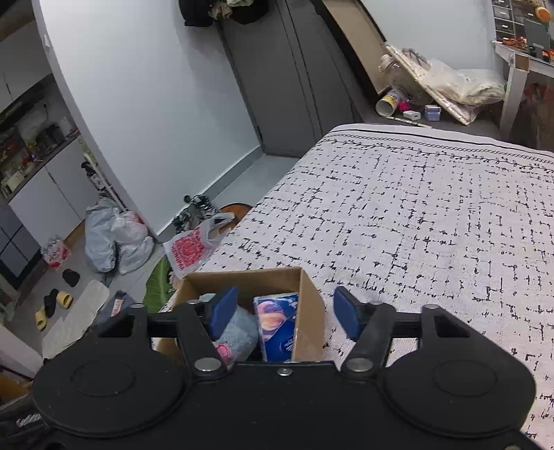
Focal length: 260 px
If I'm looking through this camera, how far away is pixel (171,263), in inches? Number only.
43.0
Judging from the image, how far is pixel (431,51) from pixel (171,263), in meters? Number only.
1.441
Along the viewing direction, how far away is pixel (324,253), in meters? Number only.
0.378
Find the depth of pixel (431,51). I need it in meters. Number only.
0.719
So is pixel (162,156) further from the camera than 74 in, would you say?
no
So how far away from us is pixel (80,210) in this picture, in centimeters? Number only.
179.8
